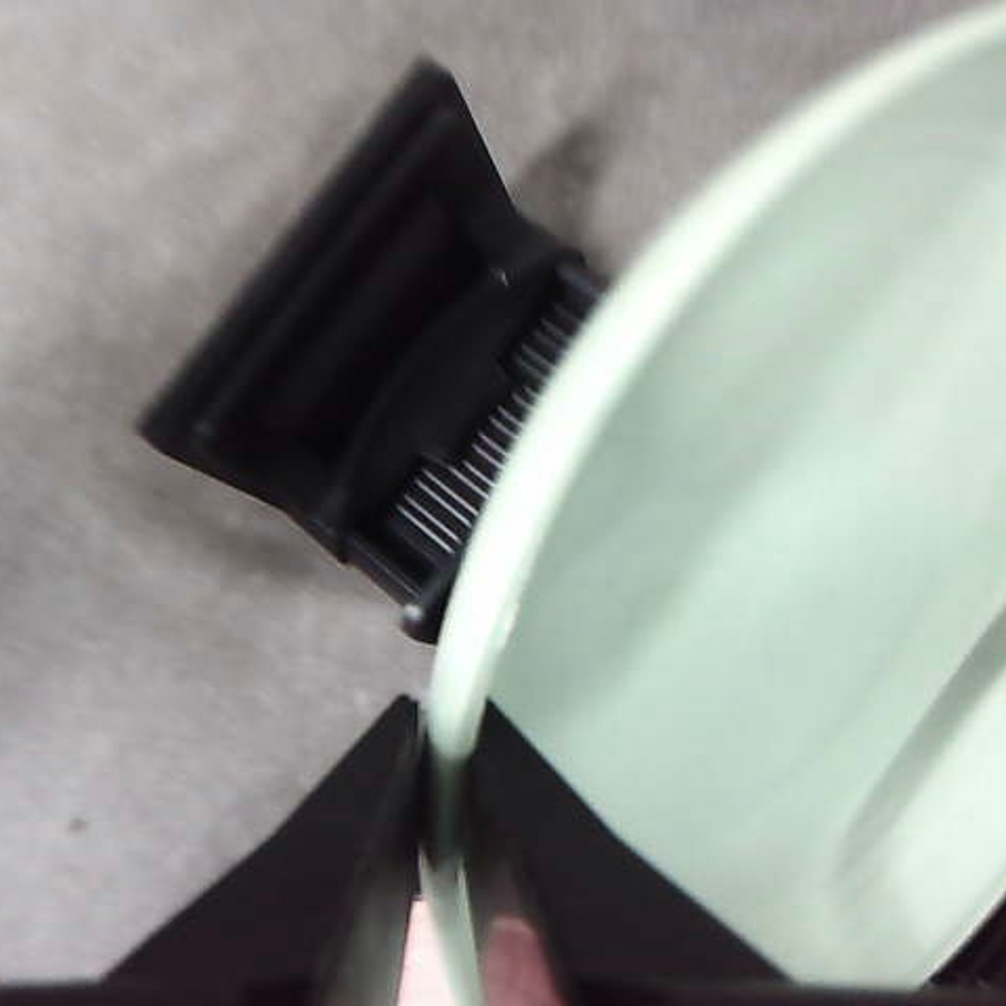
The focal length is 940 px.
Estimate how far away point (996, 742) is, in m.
0.207
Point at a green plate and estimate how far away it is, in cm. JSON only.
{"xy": [778, 631], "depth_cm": 16.9}
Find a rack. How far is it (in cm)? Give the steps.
Position in the image: (361, 401)
Edges: (293, 521), (520, 212)
Span in the image = √((520 - 293)² + (521 - 212)²) = 383 px
True span ≈ 10.5 cm
Depth = focal length · true span / span in the image = 940 · 10.5 / 383 = 25.8 cm
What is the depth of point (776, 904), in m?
0.184
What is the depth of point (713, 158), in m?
0.285
